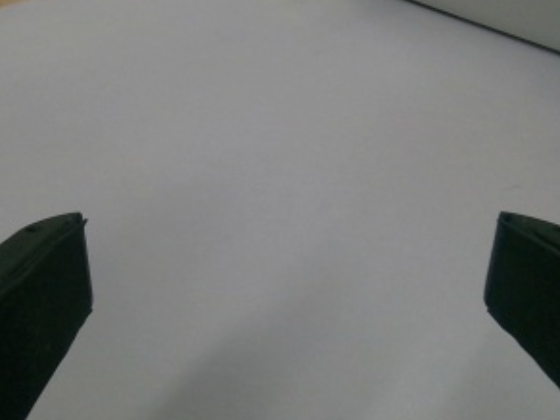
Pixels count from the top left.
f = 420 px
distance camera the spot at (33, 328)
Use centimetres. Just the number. 6.6
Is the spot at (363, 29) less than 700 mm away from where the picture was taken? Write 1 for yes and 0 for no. 1
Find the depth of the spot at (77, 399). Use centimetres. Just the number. 13.1
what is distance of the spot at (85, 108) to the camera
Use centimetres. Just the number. 23.6
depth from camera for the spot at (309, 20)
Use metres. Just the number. 0.342
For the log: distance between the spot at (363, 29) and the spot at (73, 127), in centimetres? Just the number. 23.5
